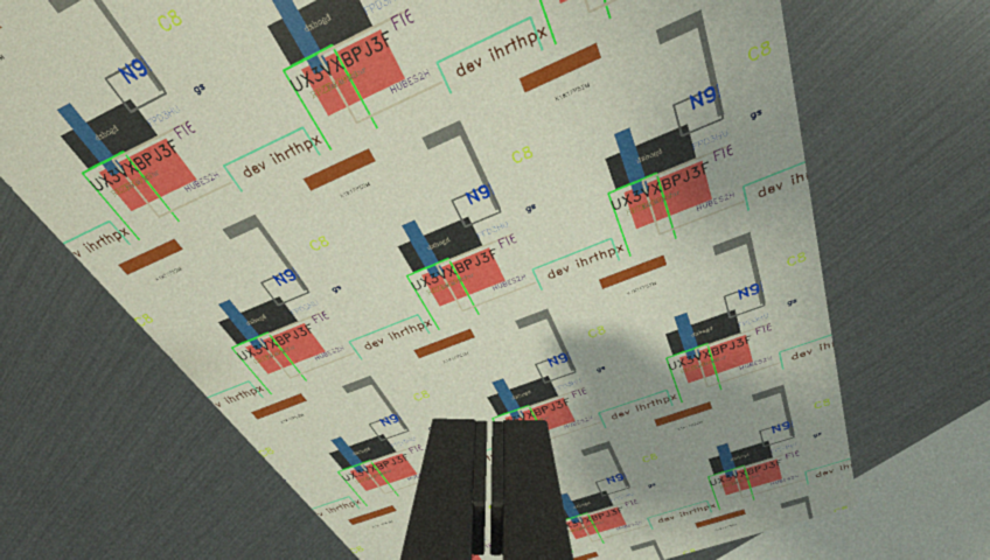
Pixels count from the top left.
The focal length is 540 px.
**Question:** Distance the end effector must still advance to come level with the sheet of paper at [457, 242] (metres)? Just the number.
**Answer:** 0.067

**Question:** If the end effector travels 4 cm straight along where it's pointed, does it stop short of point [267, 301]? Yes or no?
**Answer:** yes

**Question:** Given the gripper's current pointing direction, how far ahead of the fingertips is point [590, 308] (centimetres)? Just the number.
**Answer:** 6.9

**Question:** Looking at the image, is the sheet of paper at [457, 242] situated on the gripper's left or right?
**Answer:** left

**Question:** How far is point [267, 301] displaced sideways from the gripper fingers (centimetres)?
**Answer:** 7.2 left

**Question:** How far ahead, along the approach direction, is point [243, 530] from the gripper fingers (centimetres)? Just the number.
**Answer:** 6.9

